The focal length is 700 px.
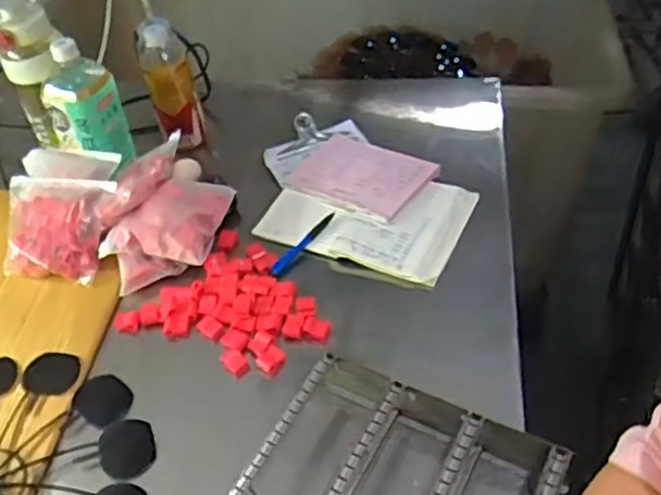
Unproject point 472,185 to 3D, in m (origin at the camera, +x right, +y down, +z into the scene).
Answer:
(0.189, -0.083, 0.938)

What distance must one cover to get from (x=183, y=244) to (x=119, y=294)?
0.346ft

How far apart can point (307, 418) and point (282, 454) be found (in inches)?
1.78

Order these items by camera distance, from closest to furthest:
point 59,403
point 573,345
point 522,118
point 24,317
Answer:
1. point 59,403
2. point 24,317
3. point 522,118
4. point 573,345

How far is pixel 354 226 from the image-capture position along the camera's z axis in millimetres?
885

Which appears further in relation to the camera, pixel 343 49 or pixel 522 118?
pixel 343 49

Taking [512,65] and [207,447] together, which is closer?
[207,447]

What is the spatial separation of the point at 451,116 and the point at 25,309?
76.5cm

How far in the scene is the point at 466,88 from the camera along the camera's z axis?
1203 mm

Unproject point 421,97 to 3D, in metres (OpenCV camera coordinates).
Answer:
(0.156, -0.259, 1.207)

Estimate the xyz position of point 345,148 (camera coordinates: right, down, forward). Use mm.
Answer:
(21, -145, 1018)

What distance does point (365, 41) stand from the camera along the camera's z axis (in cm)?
173.1

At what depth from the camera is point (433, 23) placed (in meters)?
2.080

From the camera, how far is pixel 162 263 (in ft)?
2.787

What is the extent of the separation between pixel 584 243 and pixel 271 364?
1.152 meters

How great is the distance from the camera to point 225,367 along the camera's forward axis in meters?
0.756

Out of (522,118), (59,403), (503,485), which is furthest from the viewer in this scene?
(522,118)

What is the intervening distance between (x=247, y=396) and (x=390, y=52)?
48.41 inches

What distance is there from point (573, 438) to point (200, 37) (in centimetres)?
156.4

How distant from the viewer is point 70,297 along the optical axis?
837 millimetres

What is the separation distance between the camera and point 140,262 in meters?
0.850

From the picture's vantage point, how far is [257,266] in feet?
2.864

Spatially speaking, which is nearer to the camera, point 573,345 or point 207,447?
point 207,447
